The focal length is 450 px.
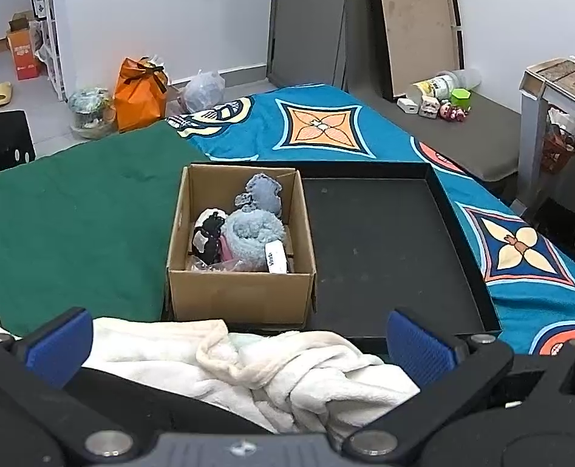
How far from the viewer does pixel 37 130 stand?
1.567 metres

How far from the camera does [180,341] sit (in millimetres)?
429

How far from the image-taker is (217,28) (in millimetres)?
1756

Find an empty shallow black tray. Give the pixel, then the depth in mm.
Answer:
(388, 247), 638 mm

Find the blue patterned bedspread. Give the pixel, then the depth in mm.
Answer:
(521, 247), 654 mm

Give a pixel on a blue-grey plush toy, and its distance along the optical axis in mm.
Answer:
(257, 235), 535 mm

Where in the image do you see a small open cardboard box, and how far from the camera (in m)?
(242,296), 0.462 m

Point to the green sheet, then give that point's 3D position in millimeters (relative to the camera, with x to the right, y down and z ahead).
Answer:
[5, 235], at (-421, 9, 587)

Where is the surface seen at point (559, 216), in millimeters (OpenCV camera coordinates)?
(720, -31, 1037)

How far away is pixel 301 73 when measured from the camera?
73.90 inches

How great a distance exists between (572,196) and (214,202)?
974 millimetres

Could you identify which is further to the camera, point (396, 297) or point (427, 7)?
point (427, 7)

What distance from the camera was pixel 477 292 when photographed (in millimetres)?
571

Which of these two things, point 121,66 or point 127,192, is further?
point 121,66

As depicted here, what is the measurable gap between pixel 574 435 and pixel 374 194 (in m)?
0.679

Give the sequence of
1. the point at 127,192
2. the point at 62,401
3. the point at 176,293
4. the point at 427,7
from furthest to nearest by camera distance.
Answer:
1. the point at 427,7
2. the point at 127,192
3. the point at 176,293
4. the point at 62,401

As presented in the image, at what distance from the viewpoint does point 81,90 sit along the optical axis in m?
1.516

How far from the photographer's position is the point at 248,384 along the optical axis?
1.297 ft

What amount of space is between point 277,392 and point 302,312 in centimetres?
11.1

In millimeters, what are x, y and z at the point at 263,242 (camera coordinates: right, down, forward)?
(-28, 10, 532)

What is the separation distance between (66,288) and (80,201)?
0.180 m

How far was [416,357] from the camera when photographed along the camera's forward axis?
0.118 metres

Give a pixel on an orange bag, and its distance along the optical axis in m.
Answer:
[140, 93], 1.509 m
